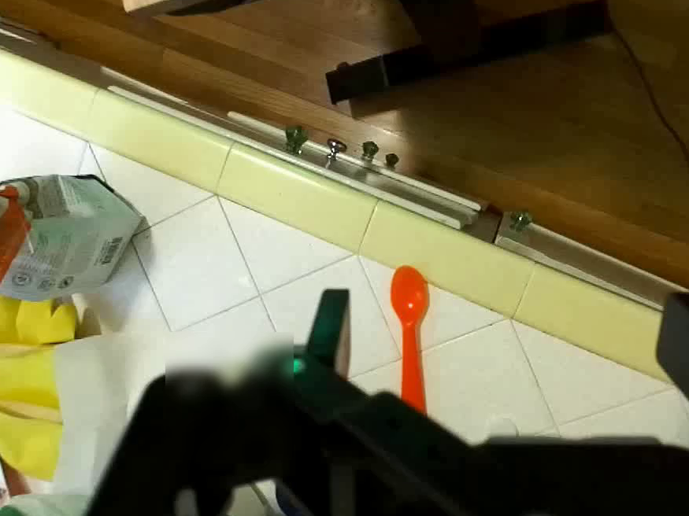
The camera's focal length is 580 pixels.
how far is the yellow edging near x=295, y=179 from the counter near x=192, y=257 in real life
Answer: 13.9cm.
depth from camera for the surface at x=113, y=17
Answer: 163.4cm.
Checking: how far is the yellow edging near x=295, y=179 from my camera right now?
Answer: 55.7cm.
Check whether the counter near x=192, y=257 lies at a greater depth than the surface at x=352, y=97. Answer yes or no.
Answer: No.
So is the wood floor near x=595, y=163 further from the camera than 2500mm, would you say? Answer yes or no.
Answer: No.
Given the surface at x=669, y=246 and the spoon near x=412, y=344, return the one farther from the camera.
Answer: The surface at x=669, y=246.
